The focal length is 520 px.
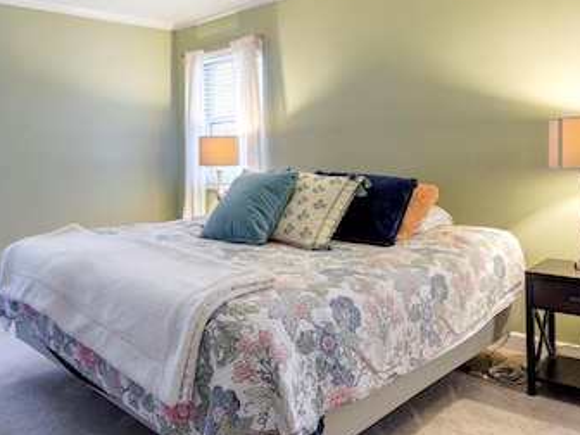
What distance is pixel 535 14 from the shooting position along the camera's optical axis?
295 centimetres

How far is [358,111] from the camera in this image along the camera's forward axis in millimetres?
3800

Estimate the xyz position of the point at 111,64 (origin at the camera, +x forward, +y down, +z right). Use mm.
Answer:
(4695, -1431, -1674)

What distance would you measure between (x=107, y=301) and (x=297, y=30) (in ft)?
9.56

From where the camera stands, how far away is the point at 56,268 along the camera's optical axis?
2278 millimetres

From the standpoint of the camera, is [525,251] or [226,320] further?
[525,251]

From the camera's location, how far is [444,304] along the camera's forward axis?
2.32 meters

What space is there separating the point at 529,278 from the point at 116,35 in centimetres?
401

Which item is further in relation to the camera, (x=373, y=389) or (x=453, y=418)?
(x=453, y=418)

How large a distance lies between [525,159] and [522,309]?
88cm

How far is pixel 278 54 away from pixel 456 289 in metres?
2.63

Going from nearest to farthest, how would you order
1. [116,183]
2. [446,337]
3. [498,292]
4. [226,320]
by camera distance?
1. [226,320]
2. [446,337]
3. [498,292]
4. [116,183]

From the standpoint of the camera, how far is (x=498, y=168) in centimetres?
316

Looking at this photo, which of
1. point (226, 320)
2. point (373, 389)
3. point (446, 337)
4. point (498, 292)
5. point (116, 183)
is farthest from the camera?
point (116, 183)

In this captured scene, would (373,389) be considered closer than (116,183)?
Yes

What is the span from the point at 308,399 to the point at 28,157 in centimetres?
360

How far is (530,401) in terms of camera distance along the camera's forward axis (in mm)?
2629

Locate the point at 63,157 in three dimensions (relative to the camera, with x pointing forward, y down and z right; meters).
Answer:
(4.46, -0.53, -2.00)

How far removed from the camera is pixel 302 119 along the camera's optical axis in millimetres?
4177

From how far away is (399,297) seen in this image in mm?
2099

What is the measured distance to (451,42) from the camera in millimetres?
3288

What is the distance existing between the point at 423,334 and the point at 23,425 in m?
1.80

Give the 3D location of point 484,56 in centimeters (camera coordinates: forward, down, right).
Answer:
(316, -98, 117)
